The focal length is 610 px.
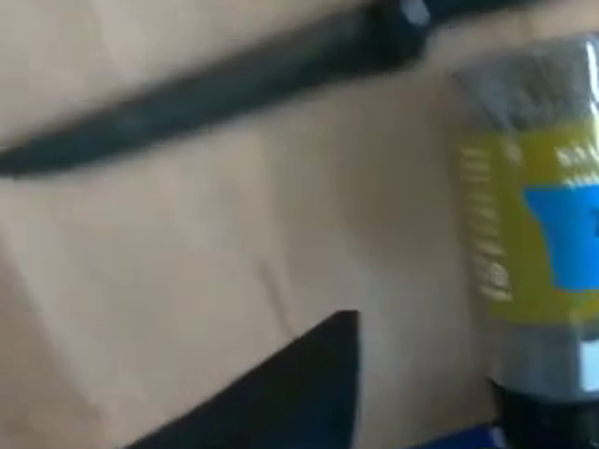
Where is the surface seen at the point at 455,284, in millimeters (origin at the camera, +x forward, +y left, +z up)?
(174, -46, -18)

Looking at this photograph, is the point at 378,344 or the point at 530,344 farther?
the point at 378,344

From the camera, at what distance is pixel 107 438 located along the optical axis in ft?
0.621

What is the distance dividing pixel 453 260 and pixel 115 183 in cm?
9.5

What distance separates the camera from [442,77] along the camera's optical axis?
0.164 meters

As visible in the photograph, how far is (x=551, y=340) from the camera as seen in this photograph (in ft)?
0.450

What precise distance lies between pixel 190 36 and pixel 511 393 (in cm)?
12.5

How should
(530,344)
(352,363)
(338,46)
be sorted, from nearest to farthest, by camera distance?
(352,363) < (530,344) < (338,46)

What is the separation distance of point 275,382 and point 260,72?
10.7 cm

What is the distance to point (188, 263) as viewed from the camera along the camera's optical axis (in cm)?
17.8

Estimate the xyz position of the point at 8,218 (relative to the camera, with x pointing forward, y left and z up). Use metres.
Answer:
(0.179, 0.075, 0.001)

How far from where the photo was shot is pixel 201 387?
18.5 cm

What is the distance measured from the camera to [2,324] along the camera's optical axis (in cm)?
18.5

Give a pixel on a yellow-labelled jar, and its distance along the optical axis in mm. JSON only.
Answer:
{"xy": [549, 213], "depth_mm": 132}

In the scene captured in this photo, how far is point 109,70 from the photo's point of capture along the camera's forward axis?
0.558ft

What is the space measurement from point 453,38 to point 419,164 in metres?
0.036

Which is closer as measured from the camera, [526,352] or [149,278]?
[526,352]

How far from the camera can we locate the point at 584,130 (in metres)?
0.128
